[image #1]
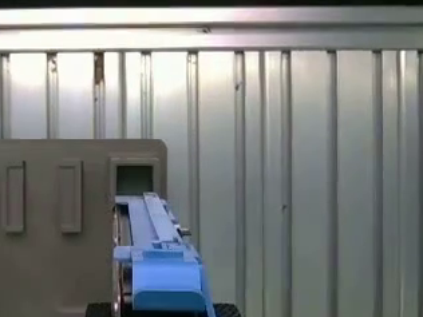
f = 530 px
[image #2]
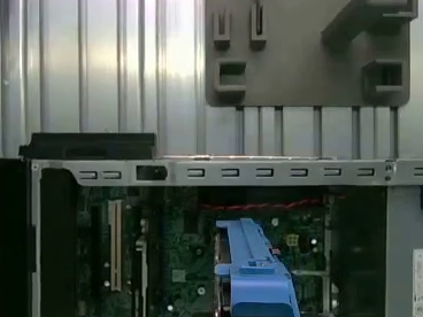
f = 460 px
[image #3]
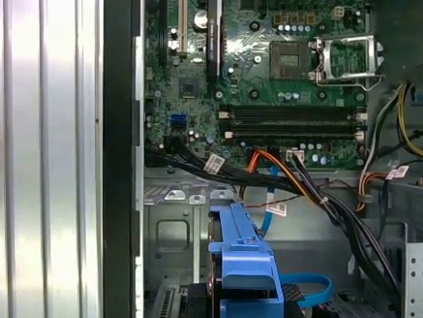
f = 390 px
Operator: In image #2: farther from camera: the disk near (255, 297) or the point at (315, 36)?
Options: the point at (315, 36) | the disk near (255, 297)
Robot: the point at (315, 36)
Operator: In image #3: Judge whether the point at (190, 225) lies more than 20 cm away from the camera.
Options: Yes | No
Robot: Yes
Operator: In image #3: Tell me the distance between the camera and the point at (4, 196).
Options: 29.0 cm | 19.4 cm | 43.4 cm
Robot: 43.4 cm
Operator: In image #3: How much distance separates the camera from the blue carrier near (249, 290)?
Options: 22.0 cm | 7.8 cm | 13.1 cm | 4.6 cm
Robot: 13.1 cm
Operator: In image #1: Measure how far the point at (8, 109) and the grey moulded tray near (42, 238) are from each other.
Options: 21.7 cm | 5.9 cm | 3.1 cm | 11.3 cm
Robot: 11.3 cm
